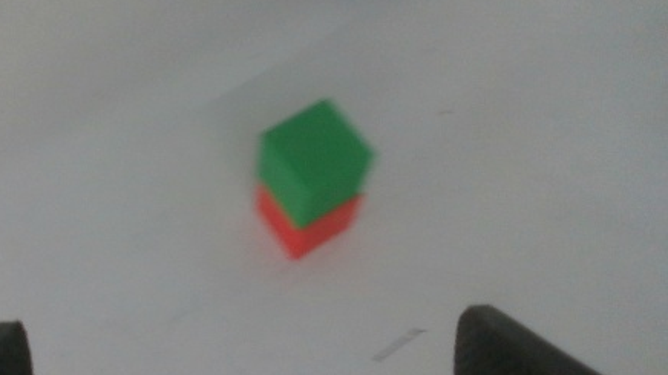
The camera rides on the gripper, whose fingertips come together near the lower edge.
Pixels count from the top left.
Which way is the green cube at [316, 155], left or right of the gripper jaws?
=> right
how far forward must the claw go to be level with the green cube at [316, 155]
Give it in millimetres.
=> The green cube at [316, 155] is 284 millimetres ahead.
